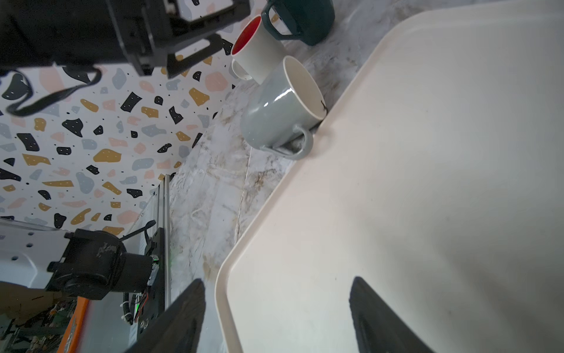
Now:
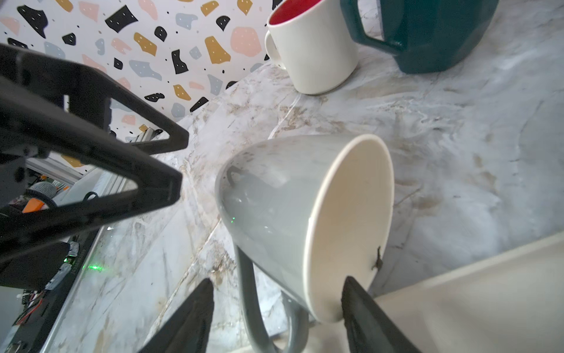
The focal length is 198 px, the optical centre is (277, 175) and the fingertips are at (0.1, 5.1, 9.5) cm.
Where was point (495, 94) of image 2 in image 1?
[347, 33]
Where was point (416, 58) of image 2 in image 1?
[311, 35]
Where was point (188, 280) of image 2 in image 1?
[244, 198]
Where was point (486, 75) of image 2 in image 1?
[342, 28]
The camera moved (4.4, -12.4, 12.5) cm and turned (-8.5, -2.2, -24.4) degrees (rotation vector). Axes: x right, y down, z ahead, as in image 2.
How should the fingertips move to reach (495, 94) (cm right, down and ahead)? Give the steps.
Same point in image 1: (347, 33)
Lens distortion: small, but non-square pixels can throw off triangulation
Estimated depth ≈ 13.9 cm
Right of the camera ≈ 15.4 cm
Down from the camera ≈ -5.3 cm
Offset = (right, down, depth) - fingertips = (15.4, -5.3, 13.9) - (0.1, 5.1, 9.5) = (15.3, -10.4, 4.4) cm
Between the fingers? no
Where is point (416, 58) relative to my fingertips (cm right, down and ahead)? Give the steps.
Same point in image 1: (311, 35)
Lens distortion: small, but non-square pixels can throw off triangulation
Estimated depth ≈ 16.4 cm
Right of the camera ≈ 11.6 cm
Down from the camera ≈ -9.1 cm
Offset = (right, down, depth) - fingertips = (11.6, -9.1, 16.4) - (0.1, 5.1, 9.5) = (11.5, -14.2, 6.9) cm
Between the fingers? no
